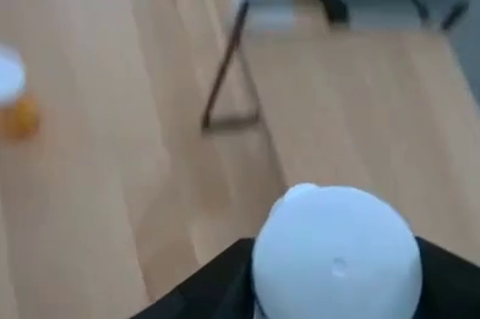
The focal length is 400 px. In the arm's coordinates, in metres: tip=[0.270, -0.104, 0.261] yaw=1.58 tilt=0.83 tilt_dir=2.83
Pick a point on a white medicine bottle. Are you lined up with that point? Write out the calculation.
White medicine bottle: pixel (336, 274)
Going straight down, the gripper lands at: (329, 254)
Gap right in the image ~ -0.007 m
Gap up in the image ~ -0.009 m
Image right, in the arm's axes = (cos(yaw), sin(yaw)) = (cos(1.58), sin(1.58)) = (-0.009, 1.000)
Image up, in the arm's axes = (-sin(yaw), cos(yaw)) = (-1.000, -0.009)
Move = gap right * image right + gap up * image up = -0.007 * (-0.009, 1.000) + (-0.009) * (-1.000, -0.009) = (0.009, -0.007) m
New position = tip + move = (0.270, -0.104) + (0.009, -0.007) = (0.279, -0.111) m
Length of the move = sqrt(0.009**2 + (-0.007)**2) = 0.011 m
Lined up (within 0.02 m)? 0.011 < 0.02, so yes
